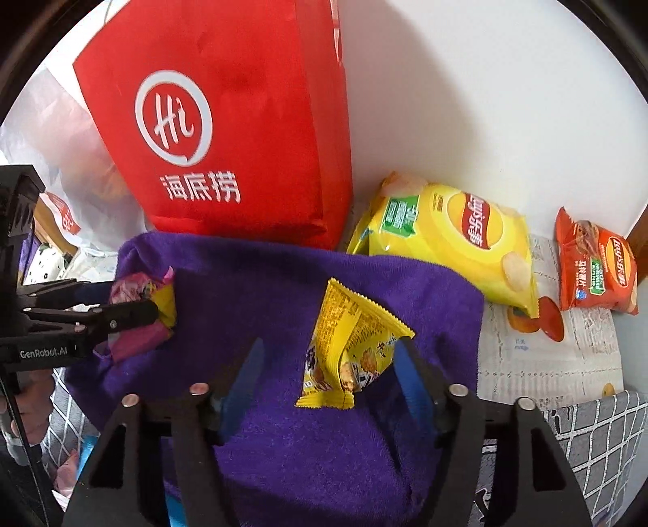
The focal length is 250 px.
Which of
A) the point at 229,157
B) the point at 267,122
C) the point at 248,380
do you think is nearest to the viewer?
the point at 248,380

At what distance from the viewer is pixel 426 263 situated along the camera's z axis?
17.7 centimetres

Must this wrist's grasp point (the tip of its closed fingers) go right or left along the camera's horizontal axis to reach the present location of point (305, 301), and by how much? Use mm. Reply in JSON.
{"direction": "left", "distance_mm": 20}

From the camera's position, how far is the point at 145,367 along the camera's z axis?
0.167 m

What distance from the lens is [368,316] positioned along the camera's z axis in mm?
148

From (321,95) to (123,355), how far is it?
0.216 m

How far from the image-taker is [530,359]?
15.5cm

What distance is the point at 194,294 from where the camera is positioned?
8.32 inches

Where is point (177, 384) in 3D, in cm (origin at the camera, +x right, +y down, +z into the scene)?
(-12.2, 8.8, 16.0)

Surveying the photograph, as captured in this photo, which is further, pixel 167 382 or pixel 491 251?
pixel 491 251

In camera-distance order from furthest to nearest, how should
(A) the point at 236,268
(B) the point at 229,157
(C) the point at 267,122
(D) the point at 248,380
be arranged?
(A) the point at 236,268, (B) the point at 229,157, (C) the point at 267,122, (D) the point at 248,380

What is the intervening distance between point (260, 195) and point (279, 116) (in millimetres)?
65

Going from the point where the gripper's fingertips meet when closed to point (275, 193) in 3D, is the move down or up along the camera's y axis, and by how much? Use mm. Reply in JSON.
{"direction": "up", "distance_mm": 94}

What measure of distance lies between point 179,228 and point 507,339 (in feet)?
1.106

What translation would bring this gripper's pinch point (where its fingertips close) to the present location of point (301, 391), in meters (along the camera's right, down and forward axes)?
(-0.020, 0.043, 0.028)

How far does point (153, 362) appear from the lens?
0.559 feet

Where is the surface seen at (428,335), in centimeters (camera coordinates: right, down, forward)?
(6.9, 4.1, 16.1)

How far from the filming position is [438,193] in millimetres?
209

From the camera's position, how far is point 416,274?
0.176 metres

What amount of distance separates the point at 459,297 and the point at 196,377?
207 mm

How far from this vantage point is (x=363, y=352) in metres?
0.129

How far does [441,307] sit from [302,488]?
0.154 m

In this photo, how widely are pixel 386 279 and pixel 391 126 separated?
0.149 m

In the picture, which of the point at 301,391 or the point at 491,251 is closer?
the point at 301,391

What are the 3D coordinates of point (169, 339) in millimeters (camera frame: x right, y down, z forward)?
(-143, 57, 184)

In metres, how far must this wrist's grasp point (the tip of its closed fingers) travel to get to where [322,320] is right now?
0.021

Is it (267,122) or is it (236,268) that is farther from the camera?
(236,268)
